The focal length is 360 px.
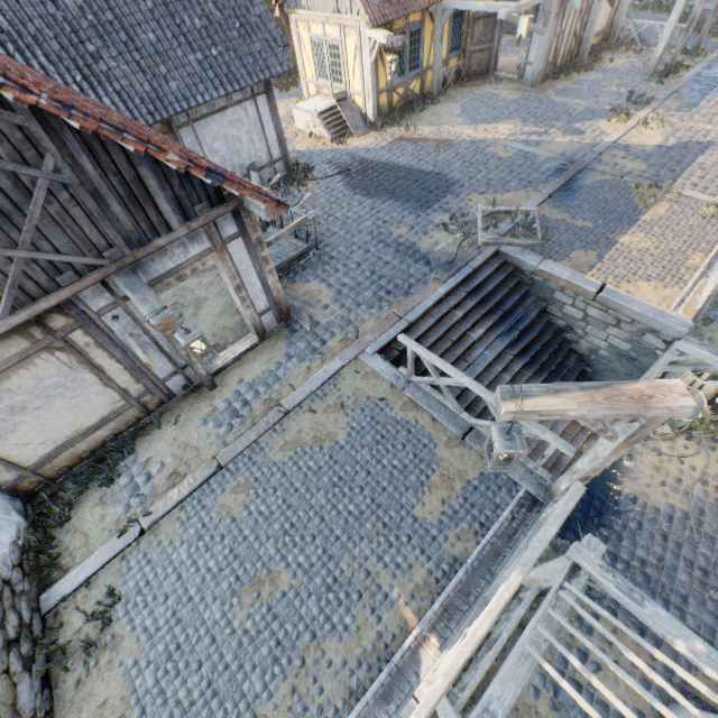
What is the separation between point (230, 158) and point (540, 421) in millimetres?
11067

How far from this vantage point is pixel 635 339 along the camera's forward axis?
25.6ft

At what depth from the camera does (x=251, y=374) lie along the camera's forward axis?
731 centimetres

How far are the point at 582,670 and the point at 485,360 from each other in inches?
212

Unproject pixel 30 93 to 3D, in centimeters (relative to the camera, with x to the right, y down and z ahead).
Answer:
(-274, -221, 299)

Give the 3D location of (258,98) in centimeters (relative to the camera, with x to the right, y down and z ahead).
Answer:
(-283, -734, 1010)

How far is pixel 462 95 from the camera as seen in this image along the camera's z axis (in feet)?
48.4

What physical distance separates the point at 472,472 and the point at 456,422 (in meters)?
0.89

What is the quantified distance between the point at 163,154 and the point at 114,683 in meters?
6.47

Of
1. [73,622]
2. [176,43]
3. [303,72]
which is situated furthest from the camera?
[303,72]

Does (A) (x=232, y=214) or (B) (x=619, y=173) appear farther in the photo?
(B) (x=619, y=173)

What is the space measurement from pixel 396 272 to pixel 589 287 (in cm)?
424

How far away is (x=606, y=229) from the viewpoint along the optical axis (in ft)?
29.3

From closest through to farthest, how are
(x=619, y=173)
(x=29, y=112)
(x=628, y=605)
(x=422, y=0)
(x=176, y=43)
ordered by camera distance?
(x=29, y=112), (x=628, y=605), (x=176, y=43), (x=619, y=173), (x=422, y=0)

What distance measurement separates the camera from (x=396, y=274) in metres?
8.66

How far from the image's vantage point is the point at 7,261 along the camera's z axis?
3982mm

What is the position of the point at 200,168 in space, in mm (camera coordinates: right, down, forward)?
(-1862, -2230, 4211)

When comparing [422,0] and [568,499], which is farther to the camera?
[422,0]

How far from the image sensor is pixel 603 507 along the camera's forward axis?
8172 millimetres

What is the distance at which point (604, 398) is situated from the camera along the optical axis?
301 centimetres

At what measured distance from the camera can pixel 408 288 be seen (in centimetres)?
833

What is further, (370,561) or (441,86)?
(441,86)

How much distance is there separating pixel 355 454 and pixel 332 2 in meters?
14.6
